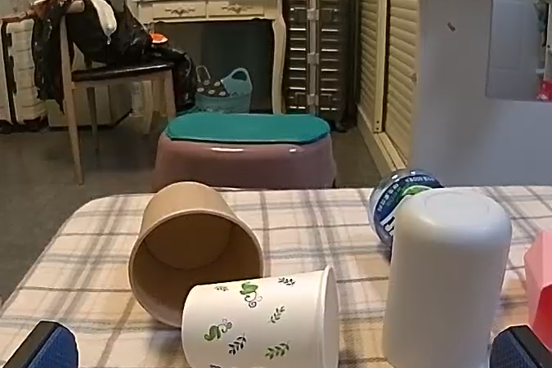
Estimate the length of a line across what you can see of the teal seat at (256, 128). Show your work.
Real size ≈ 30.9 cm
Edges: (168, 126), (329, 130)
Size in the image = sqrt((329 - 168)^2 + (130 - 126)^2) = 161 px
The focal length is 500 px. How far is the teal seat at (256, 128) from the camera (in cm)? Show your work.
Distance = focal length * real size / size in the image = 500 * 30.9 / 161 = 96.0 cm
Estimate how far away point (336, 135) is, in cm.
251.6
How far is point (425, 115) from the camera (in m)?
1.344
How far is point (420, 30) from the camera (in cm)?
126.0
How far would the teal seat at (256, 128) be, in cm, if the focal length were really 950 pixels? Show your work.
Distance = focal length * real size / size in the image = 950 * 30.9 / 161 = 182.3 cm
